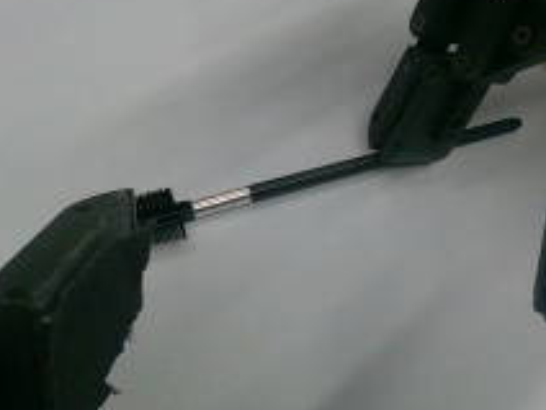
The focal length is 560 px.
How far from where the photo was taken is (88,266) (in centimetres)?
7.6

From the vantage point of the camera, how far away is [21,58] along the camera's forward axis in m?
0.241

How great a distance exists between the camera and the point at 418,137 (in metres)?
0.196

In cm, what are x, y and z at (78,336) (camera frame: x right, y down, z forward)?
(-2.5, 1.7, 7.3)

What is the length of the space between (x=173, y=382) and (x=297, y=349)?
38 mm

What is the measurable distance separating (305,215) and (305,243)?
1.2 cm

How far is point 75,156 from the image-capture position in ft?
0.695

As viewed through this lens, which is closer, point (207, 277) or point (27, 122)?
point (207, 277)

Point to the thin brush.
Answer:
(312, 179)

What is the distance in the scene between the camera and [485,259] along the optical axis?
0.193 metres

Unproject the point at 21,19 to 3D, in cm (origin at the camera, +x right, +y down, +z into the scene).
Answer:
(-11.5, -8.5, 25.6)

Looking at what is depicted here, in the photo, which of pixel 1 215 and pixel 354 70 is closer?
pixel 1 215

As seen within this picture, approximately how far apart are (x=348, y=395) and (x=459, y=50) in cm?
11.1

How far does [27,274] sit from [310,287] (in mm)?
122

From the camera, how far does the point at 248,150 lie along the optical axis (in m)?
0.217

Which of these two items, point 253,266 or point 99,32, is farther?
point 99,32

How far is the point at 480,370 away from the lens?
17.0 centimetres

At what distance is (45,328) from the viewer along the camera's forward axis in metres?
0.065
